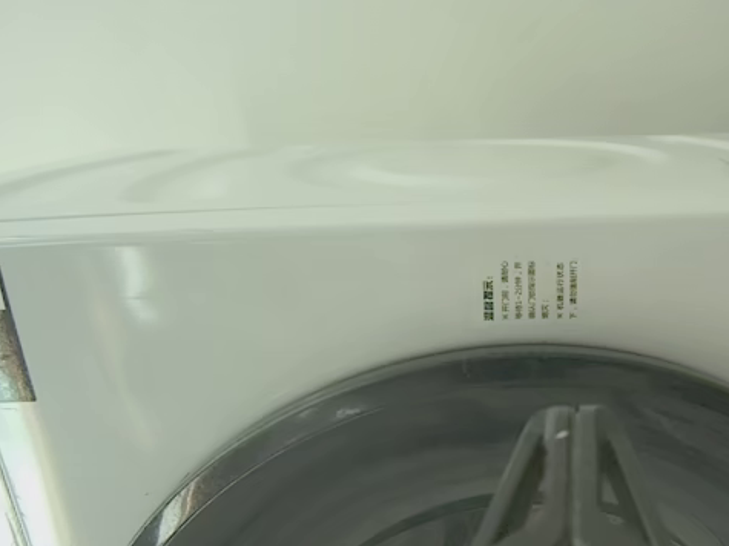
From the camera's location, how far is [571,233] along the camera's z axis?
1.222ft

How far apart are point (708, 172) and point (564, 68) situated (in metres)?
0.55

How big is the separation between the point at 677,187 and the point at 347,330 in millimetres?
205

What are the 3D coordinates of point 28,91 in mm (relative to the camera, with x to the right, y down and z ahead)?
(-380, -206, 1101)

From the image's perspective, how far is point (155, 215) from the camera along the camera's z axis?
1.417 ft

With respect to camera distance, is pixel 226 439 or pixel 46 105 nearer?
pixel 226 439

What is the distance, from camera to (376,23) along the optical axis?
1012 mm

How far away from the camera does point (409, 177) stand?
1.652 feet

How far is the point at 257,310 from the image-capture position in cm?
40.4

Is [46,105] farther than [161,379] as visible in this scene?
Yes

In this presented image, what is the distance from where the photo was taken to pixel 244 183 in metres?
0.52

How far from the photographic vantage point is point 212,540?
1.387 feet

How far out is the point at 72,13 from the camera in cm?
106.9

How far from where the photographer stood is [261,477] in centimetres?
40.8

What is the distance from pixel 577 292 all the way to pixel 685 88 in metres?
0.72

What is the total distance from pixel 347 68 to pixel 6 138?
16.60 inches

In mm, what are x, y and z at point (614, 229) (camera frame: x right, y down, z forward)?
(121, -25, 369)

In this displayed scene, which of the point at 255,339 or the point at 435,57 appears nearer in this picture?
the point at 255,339

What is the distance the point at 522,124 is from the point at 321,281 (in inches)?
27.06

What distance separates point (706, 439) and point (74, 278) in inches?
12.48

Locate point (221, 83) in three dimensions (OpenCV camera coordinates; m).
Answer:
(-0.159, -0.223, 1.062)
